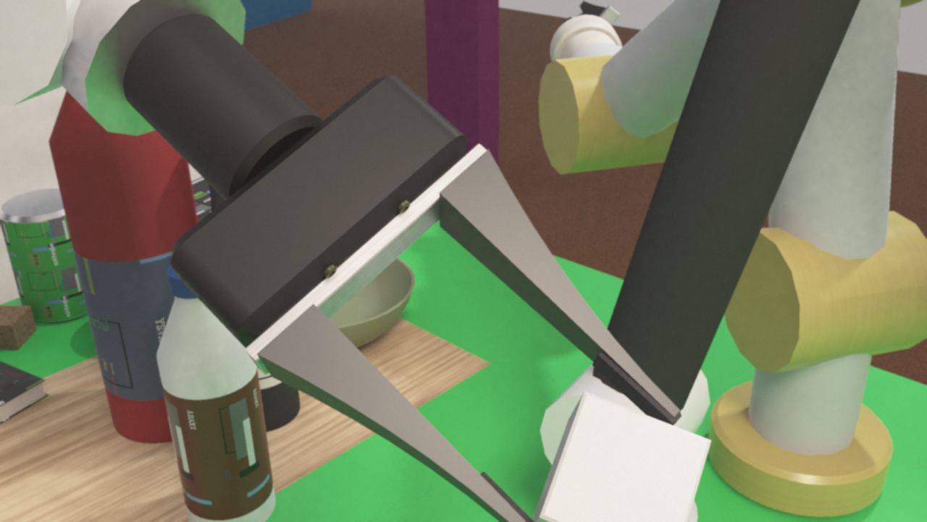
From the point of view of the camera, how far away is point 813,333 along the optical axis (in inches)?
21.92

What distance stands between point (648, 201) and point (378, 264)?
292.6 centimetres

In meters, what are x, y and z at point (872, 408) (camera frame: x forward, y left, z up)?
(0.728, -0.324, -0.117)

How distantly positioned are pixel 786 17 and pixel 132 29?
26.2cm

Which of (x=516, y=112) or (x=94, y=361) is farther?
(x=516, y=112)

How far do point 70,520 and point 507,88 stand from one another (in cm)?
395.1

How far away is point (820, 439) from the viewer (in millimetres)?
618

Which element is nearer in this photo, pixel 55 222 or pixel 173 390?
pixel 173 390

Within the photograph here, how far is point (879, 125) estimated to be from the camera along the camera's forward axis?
1.793ft

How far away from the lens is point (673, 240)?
18.14 inches

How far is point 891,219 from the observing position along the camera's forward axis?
595 mm

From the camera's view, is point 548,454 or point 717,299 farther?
point 548,454

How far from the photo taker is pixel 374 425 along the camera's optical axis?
0.976 ft

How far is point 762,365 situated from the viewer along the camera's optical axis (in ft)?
1.963

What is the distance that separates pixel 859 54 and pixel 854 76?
0.012 metres

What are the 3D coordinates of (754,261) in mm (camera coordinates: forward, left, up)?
(592, -187, 0)

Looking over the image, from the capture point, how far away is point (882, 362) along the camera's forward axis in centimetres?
225.4
